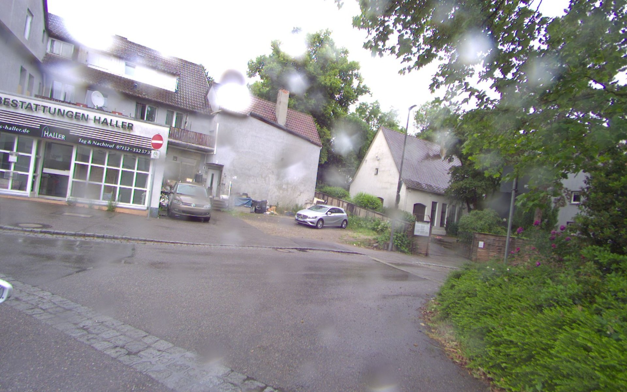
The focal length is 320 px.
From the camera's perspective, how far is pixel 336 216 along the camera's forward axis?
69.9 feet

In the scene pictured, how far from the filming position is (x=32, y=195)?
1205cm

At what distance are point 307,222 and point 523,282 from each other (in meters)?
15.5

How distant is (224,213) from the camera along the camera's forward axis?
21.6m

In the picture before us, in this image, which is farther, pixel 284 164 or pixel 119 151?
pixel 284 164

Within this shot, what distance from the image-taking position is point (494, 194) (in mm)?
30089

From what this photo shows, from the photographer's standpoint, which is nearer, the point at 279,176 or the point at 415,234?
the point at 415,234

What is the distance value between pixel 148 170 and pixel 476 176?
27.2 m

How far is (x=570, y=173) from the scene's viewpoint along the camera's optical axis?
5149mm

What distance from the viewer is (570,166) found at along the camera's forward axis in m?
5.09

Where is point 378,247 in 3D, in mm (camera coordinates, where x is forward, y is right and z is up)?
(18195, 3625, -2319)

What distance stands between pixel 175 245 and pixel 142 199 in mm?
6171

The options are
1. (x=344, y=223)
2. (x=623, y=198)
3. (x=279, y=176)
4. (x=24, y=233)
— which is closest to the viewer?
(x=623, y=198)

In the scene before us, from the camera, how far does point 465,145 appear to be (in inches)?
280

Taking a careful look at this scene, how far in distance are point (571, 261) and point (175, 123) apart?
80.8ft

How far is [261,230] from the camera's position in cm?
1586

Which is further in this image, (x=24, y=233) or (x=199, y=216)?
(x=199, y=216)

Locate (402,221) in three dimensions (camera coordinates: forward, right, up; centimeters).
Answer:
(1998, 540, -101)

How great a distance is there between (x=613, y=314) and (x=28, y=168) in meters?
16.9

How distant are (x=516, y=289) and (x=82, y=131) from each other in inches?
616

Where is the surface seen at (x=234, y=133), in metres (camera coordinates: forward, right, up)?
(25.08, -6.26, 5.32)

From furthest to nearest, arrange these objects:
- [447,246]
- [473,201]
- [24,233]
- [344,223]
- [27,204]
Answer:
1. [473,201]
2. [447,246]
3. [344,223]
4. [27,204]
5. [24,233]

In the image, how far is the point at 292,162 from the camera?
27616 millimetres
